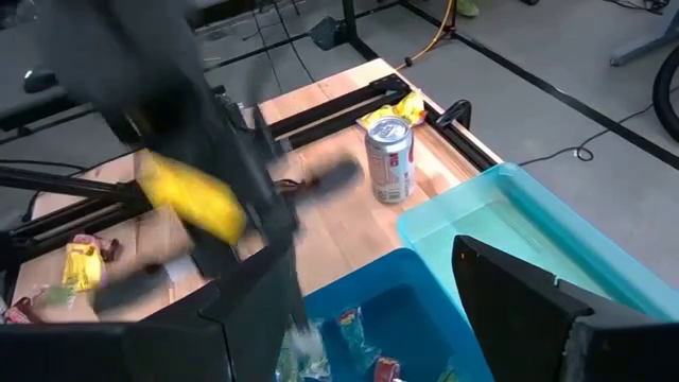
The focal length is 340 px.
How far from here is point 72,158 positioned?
217.7cm

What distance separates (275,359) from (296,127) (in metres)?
0.61

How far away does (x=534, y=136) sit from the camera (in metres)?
1.75

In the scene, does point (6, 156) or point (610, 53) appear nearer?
point (610, 53)

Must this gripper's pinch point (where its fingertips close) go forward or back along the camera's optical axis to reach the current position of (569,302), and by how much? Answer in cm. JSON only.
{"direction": "back", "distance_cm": 4.6}

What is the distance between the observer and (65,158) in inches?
86.16

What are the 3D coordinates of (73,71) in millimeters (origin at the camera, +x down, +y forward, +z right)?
(-52, 148, -119)

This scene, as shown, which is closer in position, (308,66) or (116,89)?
(116,89)

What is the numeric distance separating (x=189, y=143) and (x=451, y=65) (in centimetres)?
235.4

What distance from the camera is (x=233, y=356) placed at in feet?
0.20

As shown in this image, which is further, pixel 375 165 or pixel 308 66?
pixel 308 66

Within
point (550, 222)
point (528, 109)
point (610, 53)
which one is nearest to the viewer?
point (550, 222)

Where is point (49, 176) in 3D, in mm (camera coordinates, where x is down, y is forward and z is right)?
(-21, 501, -437)

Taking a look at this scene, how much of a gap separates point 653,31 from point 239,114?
2.73 meters

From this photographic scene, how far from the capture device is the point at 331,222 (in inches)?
20.52

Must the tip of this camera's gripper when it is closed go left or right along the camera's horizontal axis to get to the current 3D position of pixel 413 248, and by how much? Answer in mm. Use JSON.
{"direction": "right", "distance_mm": 66}

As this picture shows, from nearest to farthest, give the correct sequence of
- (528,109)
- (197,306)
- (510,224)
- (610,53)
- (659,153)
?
(197,306), (510,224), (659,153), (528,109), (610,53)

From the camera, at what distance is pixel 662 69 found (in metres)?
1.75

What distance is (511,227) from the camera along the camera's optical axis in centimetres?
46.9

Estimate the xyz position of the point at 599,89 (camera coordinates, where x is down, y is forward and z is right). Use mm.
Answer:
(-569, 1911, 1423)

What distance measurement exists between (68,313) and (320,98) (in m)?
0.56

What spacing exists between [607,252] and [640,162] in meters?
1.59

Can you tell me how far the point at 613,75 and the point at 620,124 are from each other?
0.46 metres

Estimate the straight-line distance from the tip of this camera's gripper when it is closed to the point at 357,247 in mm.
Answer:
382

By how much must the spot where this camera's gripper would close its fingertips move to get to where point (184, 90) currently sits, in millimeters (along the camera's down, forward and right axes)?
(-72, 73, -97)

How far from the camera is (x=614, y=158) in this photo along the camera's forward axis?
62.42 inches

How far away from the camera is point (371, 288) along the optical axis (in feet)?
1.38
